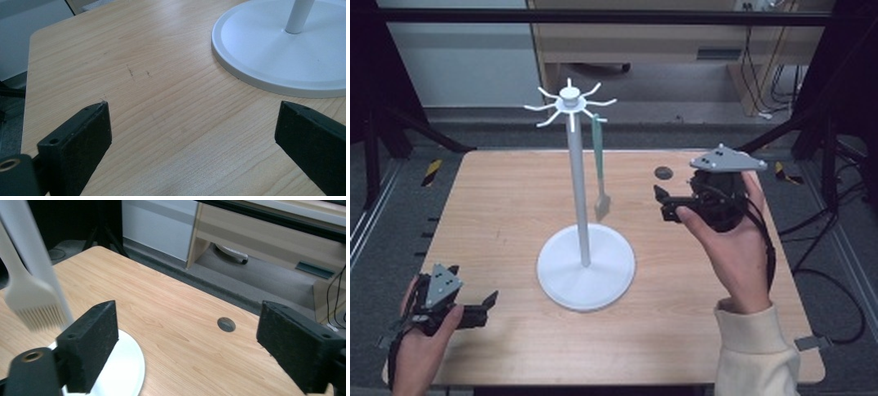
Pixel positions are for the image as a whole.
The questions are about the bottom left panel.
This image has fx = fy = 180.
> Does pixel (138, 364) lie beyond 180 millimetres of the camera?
Yep.
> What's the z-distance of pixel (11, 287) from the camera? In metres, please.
I'd say 0.147 metres.
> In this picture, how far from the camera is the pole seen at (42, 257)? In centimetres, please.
Its depth is about 15.5 centimetres.
